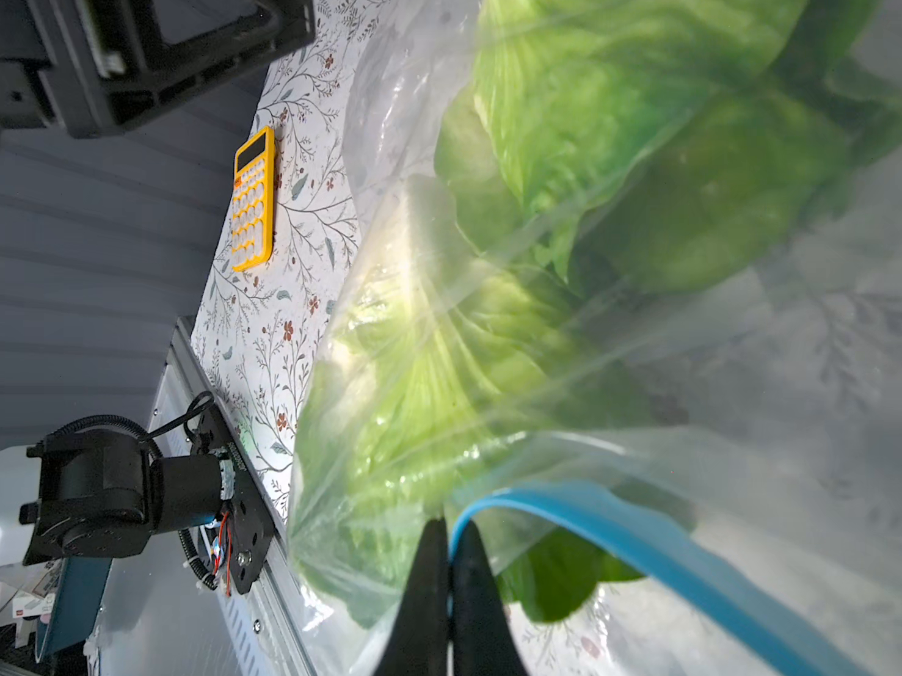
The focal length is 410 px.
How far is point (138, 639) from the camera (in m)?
0.538
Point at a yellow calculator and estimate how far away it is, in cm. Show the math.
Position in the image: (251, 206)
Edges: (250, 266), (254, 134)
Span in the image = √((254 - 250)² + (266 - 134)²) = 132 px
Real span ≈ 14.3 cm
Distance from the camera = focal length × real span / span in the image = 410 × 14.3 / 132 = 44.4 cm
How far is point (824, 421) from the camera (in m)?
0.137
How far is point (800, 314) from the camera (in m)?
0.144
